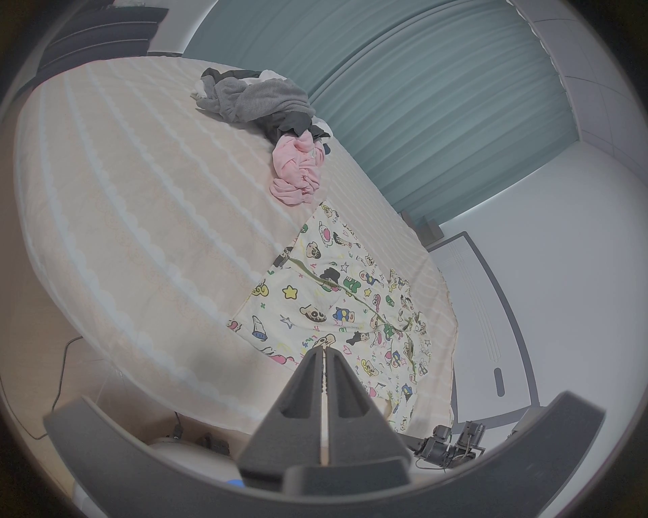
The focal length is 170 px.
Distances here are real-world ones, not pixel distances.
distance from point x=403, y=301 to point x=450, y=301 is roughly 0.62 m
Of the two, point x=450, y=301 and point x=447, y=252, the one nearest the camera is point x=450, y=301.
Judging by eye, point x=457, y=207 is 1.50 m from the camera.
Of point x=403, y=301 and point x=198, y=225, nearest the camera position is point x=198, y=225.
